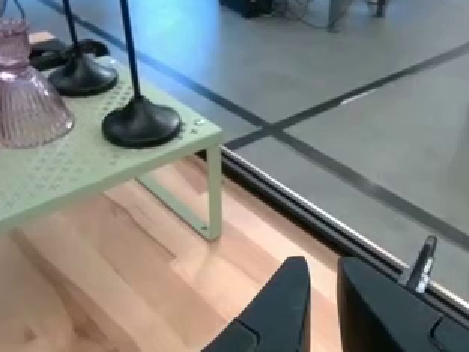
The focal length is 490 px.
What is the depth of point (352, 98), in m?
2.647
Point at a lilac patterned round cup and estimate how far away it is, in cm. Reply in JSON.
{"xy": [33, 119], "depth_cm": 40.0}
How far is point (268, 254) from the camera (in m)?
0.513
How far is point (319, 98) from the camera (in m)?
2.622
